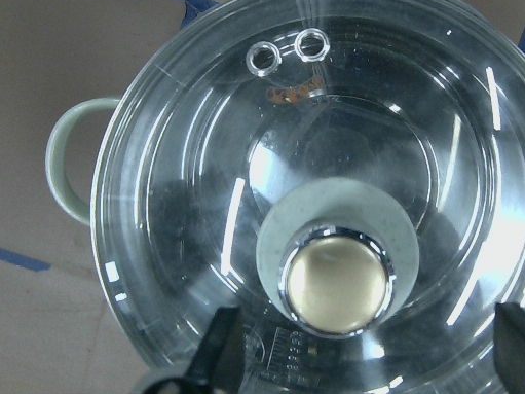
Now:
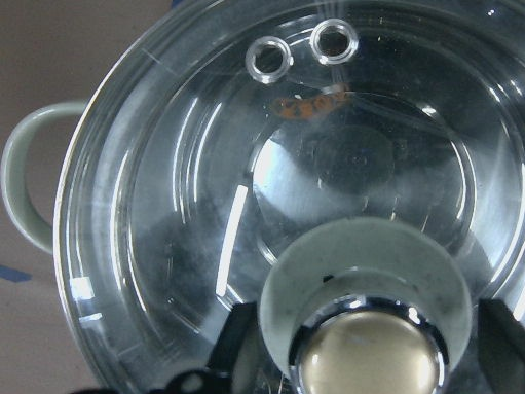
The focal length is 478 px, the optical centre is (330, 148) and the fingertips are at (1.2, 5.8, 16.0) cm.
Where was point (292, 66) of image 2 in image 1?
[281, 64]
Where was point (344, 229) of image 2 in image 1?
[320, 186]
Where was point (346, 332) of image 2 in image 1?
[320, 253]
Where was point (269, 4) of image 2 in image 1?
[264, 19]
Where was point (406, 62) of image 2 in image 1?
[376, 69]
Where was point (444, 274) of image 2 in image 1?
[396, 220]
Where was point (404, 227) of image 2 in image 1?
[366, 185]
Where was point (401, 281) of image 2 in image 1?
[363, 222]
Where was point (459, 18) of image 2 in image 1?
[411, 30]
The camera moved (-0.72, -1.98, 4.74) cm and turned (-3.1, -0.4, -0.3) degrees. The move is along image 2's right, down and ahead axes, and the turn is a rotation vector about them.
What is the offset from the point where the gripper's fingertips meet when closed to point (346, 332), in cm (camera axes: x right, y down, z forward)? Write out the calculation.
Same point in image 1: (320, 253)
Lens distortion: small
Without the rotation = (320, 253) rotated by (3.1, 0.4, 0.3) degrees = (323, 226)
Disparity in y = 226 - 332 = -106 px
Pixels from centre = 226 - 148 = 78 px
Depth = (focal length × move down - pixels from centre × move ahead) / disparity = (478 × (-1.98) - 78 × 4.74) / (-106) = (-946.44 - 369.72) / (-106) = -1316.16 / (-106) = 12.4 cm
Right of the camera = (x - centre x) × depth / focal length = (346 - 330) × 12.4 / 478 = 0.4 cm
Down from the camera = (y - centre y) × depth / focal length = (332 - 148) × 12.4 / 478 = 4.8 cm
Offset = (right, down, depth) - fingertips = (0.4, 4.8, 12.4) - (1.2, 5.8, 16.0) = (-0.8, -1.0, -3.6) cm
Between the fingers? maybe
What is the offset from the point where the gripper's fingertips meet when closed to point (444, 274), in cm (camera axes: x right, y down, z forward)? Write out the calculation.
Same point in image 1: (396, 220)
Lens distortion: small
Without the rotation = (396, 220) rotated by (3.1, 0.4, 0.3) degrees = (399, 194)
Disparity in y = 194 - 274 = -80 px
Pixels from centre = 194 - 148 = 46 px
Depth = (focal length × move down - pixels from centre × move ahead) / disparity = (478 × (-1.98) - 46 × 4.74) / (-80) = (-946.44 - 218.04) / (-80) = -1164.48 / (-80) = 14.6 cm
Right of the camera = (x - centre x) × depth / focal length = (444 - 330) × 14.6 / 478 = 3.5 cm
Down from the camera = (y - centre y) × depth / focal length = (274 - 148) × 14.6 / 478 = 3.8 cm
Offset = (right, down, depth) - fingertips = (3.5, 3.8, 14.6) - (1.2, 5.8, 16.0) = (2.3, -2.0, -1.4) cm
Between the fingers? no
